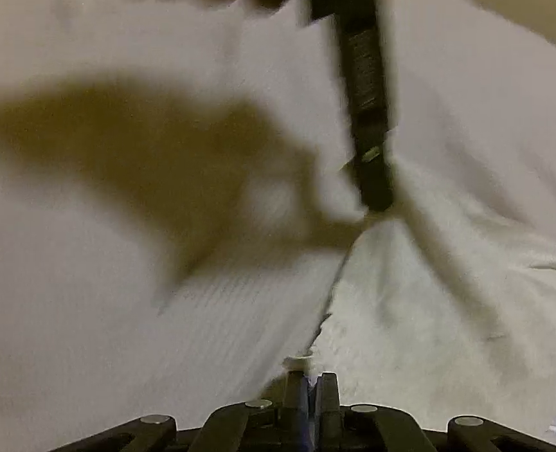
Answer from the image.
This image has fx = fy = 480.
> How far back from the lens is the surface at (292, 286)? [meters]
0.209 meters.
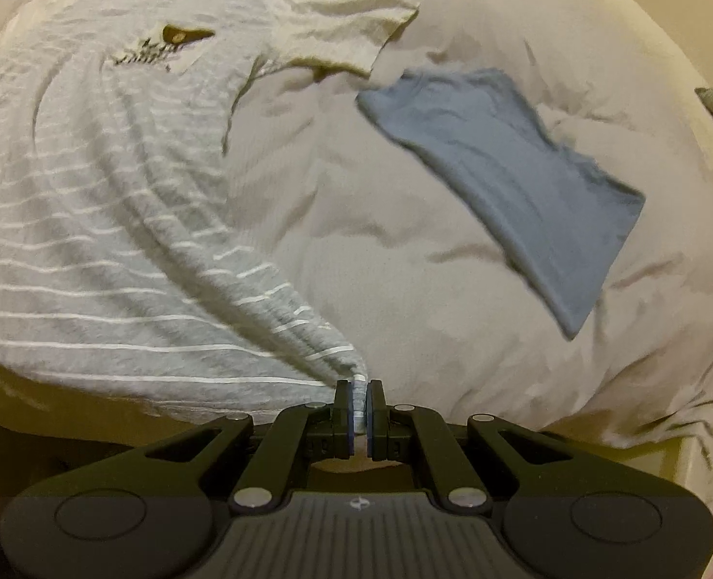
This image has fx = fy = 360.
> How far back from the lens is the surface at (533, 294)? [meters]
0.249 meters.
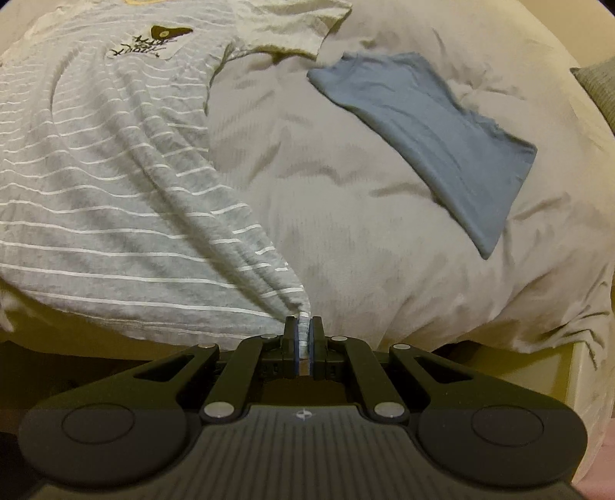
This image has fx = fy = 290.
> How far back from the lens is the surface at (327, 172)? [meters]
0.222 meters.
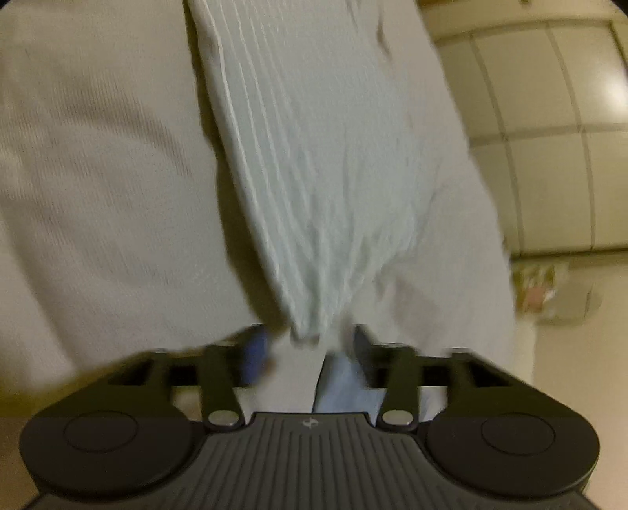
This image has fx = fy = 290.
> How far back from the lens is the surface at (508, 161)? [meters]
1.403 meters.
